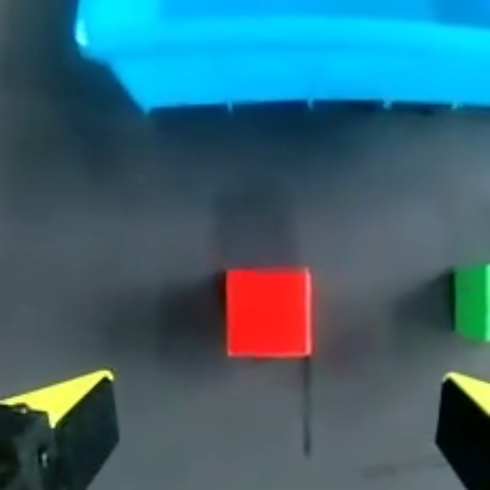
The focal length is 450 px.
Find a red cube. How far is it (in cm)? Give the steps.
Location: (267, 301)
Edges: (269, 269), (269, 356)
Size in the image = 356 - 269 = 87 px
Physical size ~ 3.1 cm
Distance = focal length * physical size / size in the image = 450 * 3.1 / 87 = 16.0 cm
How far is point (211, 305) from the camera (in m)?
0.18
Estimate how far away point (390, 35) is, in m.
0.12
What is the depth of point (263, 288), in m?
0.15
